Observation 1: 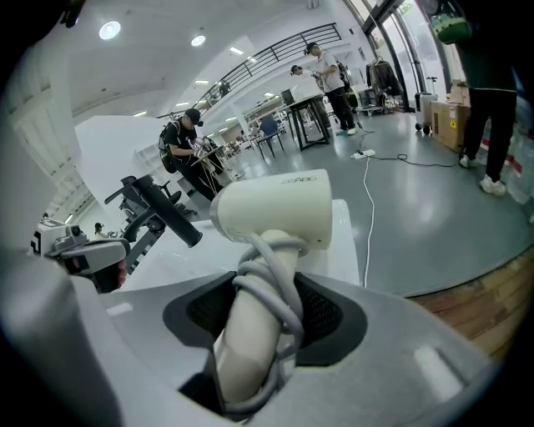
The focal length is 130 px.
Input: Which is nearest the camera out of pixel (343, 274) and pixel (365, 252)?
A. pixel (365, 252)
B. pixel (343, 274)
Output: B
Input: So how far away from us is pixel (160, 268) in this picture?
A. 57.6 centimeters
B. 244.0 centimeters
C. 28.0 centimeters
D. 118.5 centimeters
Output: C
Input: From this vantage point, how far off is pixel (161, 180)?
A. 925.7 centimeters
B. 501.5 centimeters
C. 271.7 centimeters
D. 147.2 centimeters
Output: C
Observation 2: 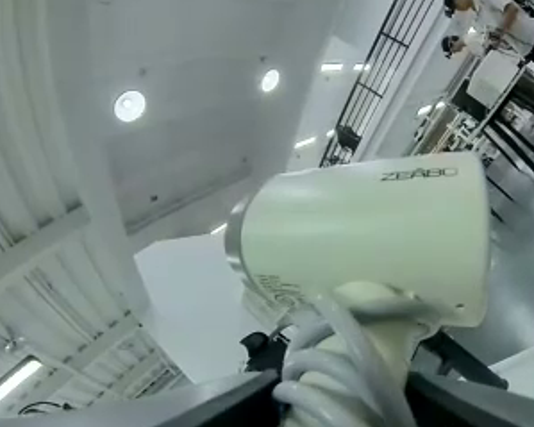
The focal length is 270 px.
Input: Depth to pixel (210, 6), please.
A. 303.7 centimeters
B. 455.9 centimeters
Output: B
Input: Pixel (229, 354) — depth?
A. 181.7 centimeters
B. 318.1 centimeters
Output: B
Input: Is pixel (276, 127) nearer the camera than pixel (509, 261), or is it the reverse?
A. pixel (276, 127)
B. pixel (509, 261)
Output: B
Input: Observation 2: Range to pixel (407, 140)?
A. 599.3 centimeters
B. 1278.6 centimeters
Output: A
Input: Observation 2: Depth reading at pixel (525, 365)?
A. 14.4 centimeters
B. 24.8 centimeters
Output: B
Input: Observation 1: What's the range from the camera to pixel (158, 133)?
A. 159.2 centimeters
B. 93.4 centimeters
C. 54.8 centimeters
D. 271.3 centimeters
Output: D
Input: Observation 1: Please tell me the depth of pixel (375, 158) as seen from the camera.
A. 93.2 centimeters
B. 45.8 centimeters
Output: A
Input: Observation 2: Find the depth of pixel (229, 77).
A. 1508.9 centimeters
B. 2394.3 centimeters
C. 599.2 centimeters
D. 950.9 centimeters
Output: C
